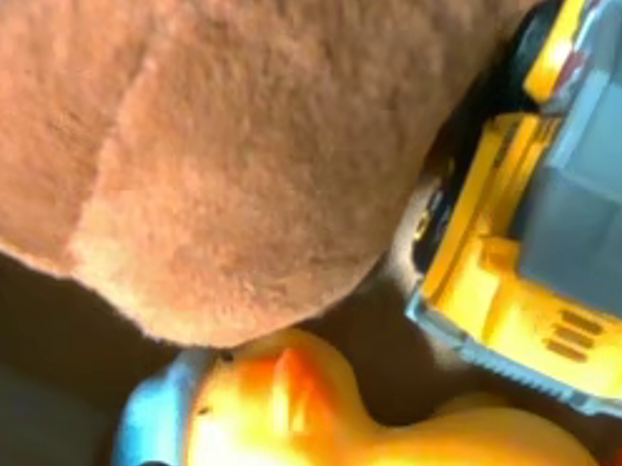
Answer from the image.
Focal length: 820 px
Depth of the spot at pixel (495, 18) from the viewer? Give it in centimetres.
12.5 centimetres
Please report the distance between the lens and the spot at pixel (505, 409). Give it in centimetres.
17.5 centimetres
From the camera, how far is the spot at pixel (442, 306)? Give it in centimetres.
13.8 centimetres
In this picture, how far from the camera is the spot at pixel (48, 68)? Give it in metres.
0.115 metres
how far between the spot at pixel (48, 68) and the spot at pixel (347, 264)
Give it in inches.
2.0 inches
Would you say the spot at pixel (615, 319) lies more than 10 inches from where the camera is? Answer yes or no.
no
